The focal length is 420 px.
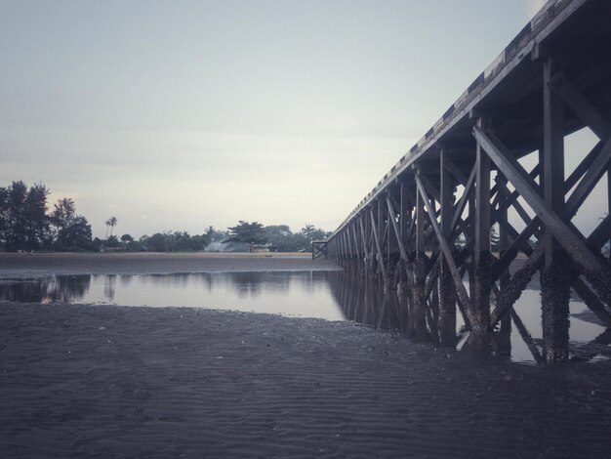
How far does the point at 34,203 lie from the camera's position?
7400 centimetres

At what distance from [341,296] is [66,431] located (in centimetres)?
1101

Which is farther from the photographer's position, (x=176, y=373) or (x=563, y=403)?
(x=176, y=373)

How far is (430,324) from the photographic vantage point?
26.7 ft

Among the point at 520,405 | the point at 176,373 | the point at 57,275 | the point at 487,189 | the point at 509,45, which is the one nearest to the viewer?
the point at 520,405

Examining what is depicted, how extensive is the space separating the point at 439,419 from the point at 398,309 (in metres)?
7.21

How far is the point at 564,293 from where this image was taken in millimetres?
4750

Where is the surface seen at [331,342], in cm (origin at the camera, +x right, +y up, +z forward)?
(39, -170, 639)

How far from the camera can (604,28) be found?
459 centimetres

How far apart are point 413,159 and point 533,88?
15.8ft

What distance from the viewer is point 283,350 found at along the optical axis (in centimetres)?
579

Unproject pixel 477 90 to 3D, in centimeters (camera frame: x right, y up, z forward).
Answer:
(277, 224, 680)

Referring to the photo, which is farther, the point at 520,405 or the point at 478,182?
the point at 478,182

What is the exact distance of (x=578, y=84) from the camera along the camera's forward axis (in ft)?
20.3

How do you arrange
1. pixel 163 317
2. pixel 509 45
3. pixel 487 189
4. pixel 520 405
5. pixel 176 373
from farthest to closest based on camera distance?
pixel 163 317 > pixel 487 189 > pixel 509 45 > pixel 176 373 > pixel 520 405

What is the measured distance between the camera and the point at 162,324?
25.5 feet

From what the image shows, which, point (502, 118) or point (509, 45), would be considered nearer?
point (509, 45)

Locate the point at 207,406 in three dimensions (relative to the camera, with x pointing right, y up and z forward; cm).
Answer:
(-83, -150, 357)

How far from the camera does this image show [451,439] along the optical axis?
9.62 feet

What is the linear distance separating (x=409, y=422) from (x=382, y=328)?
4.62 m

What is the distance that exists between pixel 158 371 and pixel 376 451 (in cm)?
280

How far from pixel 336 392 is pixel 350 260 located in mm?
23869

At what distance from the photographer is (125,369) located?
15.4ft
